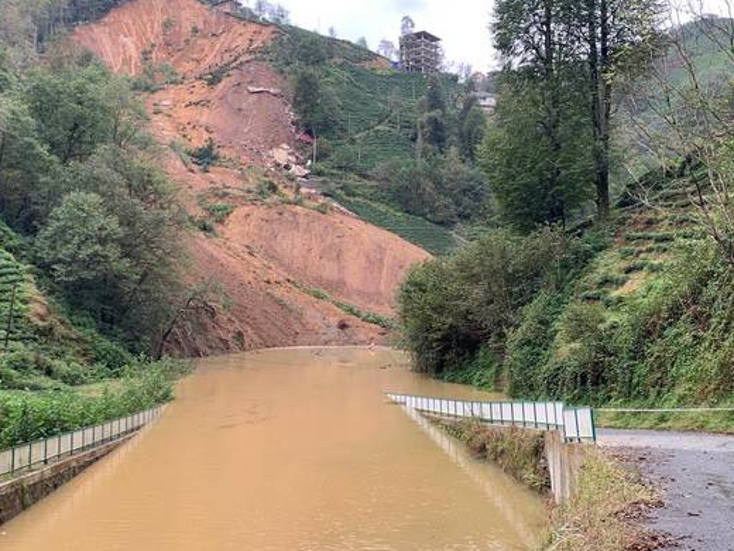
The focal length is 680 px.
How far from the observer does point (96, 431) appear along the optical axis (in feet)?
66.0

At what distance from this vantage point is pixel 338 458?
1942 cm

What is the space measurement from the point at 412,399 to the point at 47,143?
3785 centimetres

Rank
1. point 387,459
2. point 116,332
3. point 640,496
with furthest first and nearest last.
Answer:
point 116,332 → point 387,459 → point 640,496

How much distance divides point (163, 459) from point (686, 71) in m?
18.8

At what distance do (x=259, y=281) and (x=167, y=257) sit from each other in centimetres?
2312

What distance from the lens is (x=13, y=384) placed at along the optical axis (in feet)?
94.0

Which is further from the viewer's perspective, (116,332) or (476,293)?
(116,332)

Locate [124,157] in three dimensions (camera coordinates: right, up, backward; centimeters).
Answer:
(-1763, 858, -4979)

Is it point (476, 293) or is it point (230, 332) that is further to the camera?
point (230, 332)

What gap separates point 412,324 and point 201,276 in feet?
98.2

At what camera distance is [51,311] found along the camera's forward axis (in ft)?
128

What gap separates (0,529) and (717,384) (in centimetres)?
1650

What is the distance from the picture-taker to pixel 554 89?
3525 cm

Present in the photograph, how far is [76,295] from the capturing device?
4329cm

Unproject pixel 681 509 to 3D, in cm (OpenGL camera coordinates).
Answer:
(393, -292, -847)

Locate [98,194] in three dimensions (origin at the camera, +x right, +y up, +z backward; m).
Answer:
(-17.67, 5.33, -44.92)

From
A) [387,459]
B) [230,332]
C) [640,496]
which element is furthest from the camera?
[230,332]

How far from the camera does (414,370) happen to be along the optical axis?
4336cm

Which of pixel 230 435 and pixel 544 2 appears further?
pixel 544 2

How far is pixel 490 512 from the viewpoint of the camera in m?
14.0

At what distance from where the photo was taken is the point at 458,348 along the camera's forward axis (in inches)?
1503

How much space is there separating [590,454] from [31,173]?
4657 centimetres
